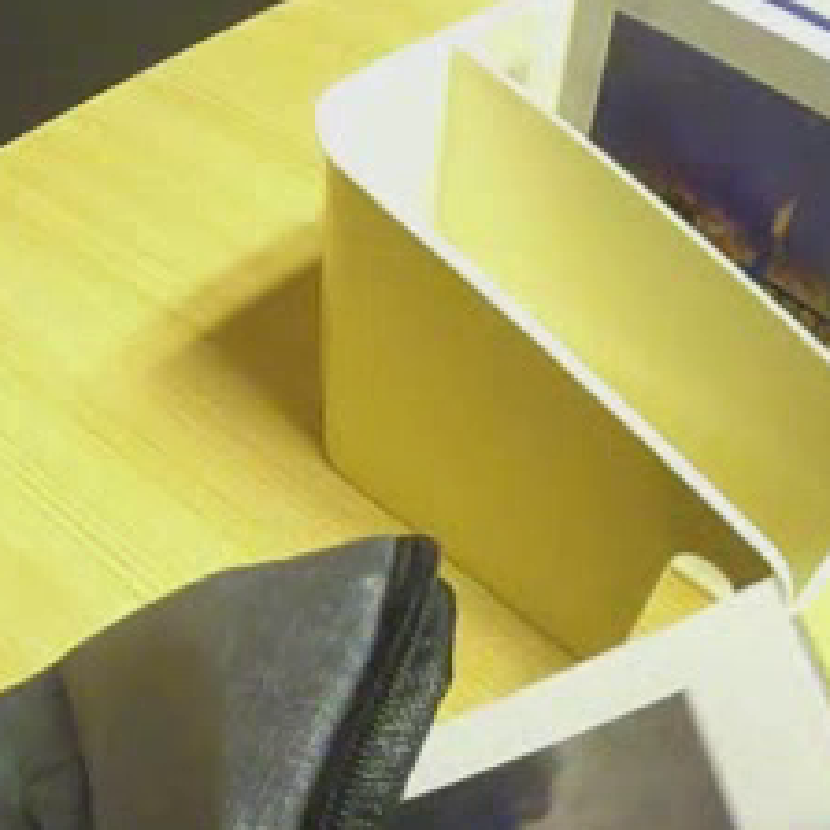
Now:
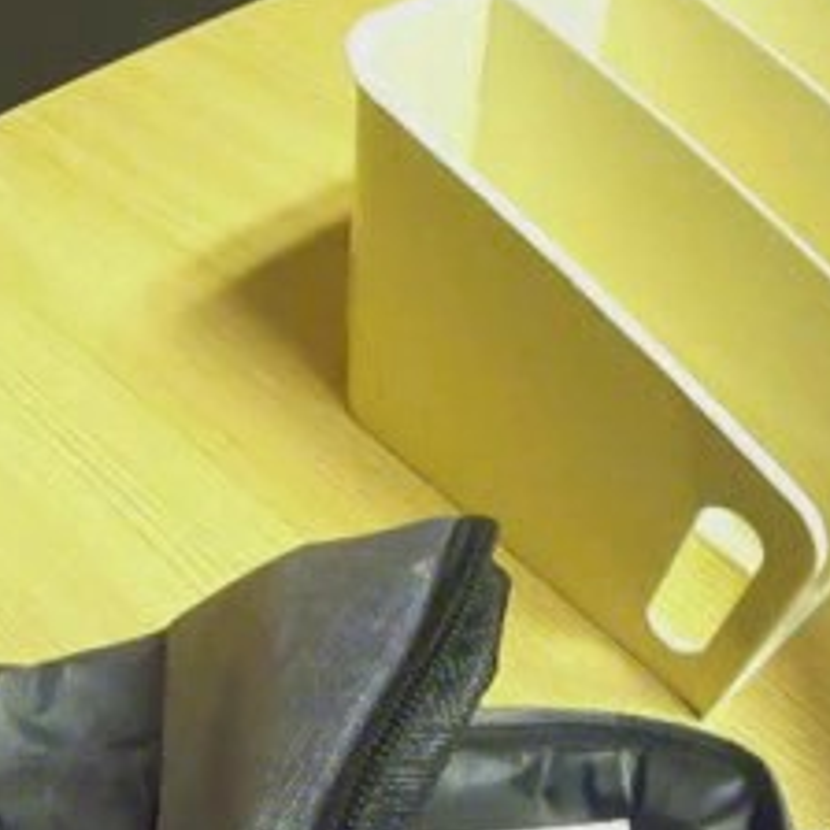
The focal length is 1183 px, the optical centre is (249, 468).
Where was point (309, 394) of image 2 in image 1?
[289, 448]
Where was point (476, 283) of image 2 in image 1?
[443, 341]
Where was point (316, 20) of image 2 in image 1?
[274, 65]
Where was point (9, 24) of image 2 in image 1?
out of view
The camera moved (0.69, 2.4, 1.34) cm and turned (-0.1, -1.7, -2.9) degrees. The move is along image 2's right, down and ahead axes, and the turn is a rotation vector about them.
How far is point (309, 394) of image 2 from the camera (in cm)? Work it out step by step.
Match in image 1: (289, 448)
Lens distortion: too large to triangulate
Estimated depth ≈ 52.0 cm
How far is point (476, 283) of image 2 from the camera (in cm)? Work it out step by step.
Match in image 1: (443, 341)
Lens distortion: too large to triangulate
Estimated depth ≈ 38.7 cm
